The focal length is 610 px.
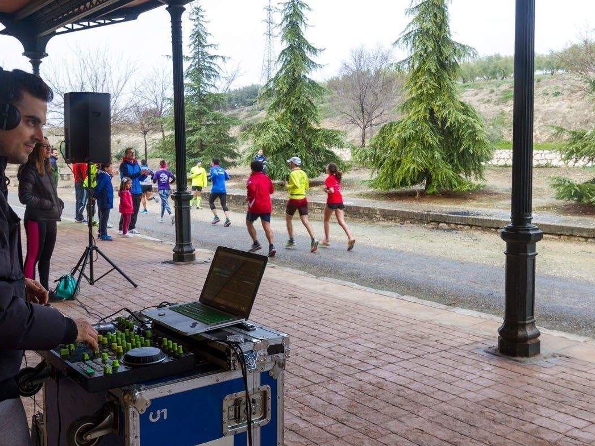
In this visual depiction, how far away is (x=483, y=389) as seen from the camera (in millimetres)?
4656

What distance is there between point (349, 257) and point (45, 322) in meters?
9.35

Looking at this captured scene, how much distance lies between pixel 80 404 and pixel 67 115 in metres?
5.79

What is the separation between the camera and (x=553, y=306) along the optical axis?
7605mm

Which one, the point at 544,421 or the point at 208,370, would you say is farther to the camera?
the point at 544,421

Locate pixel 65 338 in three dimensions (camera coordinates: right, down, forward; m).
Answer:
(-0.75, 0.38, 2.01)

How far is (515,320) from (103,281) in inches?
221

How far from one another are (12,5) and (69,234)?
4850 millimetres

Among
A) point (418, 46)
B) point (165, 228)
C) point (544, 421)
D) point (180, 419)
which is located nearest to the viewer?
point (180, 419)

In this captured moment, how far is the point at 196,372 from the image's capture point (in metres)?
2.30

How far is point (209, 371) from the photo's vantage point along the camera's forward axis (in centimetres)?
231

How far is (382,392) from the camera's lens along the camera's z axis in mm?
4606

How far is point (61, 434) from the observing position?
102 inches

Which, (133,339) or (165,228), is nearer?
(133,339)

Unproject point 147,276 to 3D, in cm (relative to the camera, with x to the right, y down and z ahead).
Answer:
(-217, 77, 891)

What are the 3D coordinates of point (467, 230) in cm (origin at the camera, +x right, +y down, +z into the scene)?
(401, 17, 1443)

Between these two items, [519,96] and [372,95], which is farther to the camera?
[372,95]

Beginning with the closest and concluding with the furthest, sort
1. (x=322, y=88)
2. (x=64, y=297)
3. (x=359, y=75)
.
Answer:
1. (x=64, y=297)
2. (x=322, y=88)
3. (x=359, y=75)

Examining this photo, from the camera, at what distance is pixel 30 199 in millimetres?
6952

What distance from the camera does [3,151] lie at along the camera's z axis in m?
2.06

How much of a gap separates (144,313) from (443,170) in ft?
59.3

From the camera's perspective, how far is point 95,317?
21.3 feet

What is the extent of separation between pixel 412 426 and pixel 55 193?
16.7 feet
